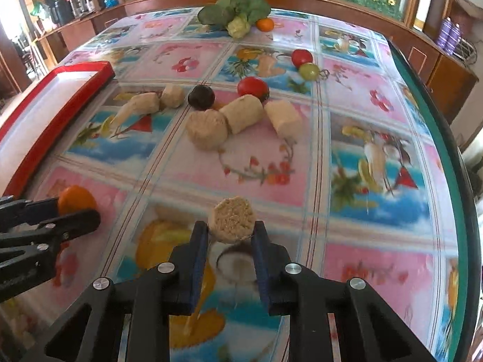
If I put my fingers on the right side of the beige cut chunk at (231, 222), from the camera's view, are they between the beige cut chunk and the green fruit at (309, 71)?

yes

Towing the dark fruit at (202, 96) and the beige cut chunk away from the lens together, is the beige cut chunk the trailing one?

yes

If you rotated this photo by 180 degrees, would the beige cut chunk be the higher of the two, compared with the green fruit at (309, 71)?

yes

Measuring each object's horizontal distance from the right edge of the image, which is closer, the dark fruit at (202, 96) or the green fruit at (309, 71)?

the green fruit

